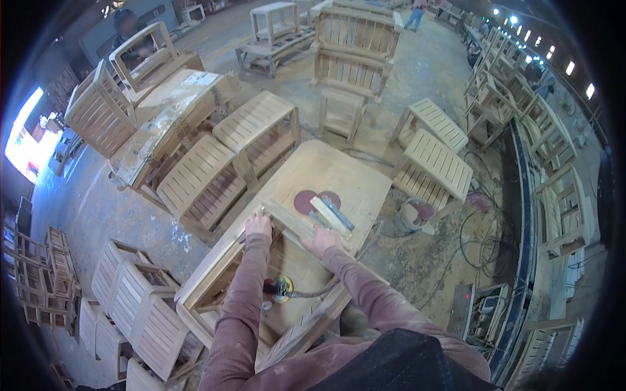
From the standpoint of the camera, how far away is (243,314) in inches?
12.71

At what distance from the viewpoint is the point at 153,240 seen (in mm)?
1268

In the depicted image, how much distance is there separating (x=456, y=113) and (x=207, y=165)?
277.5 cm

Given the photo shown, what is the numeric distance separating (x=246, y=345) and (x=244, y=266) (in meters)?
0.202

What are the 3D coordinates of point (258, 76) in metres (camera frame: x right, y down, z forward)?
(-0.569, -1.408, 1.992)

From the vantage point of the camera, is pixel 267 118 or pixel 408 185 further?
pixel 408 185

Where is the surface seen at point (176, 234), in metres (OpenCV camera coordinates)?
(-1.032, 0.290, 1.327)

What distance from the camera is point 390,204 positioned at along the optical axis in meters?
1.429

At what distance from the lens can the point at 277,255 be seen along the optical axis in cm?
82.6

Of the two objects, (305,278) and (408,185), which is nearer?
(305,278)

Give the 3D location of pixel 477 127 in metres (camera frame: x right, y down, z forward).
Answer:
(1.963, -0.808, 1.567)

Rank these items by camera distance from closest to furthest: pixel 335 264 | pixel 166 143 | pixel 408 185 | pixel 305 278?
1. pixel 335 264
2. pixel 305 278
3. pixel 166 143
4. pixel 408 185

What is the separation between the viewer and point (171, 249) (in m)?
1.275

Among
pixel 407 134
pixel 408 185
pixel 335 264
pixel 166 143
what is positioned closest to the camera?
pixel 335 264

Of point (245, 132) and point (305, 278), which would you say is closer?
point (305, 278)

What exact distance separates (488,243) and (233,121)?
7.484 feet

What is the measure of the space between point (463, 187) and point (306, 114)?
142.2cm

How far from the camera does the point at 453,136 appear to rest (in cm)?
111.7

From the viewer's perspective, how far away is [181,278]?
1.213 m

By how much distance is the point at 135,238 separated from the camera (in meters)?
1.287

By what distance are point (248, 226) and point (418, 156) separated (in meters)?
1.006

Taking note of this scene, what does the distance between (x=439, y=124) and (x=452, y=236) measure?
0.879 m

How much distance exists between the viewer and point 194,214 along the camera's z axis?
1254 mm
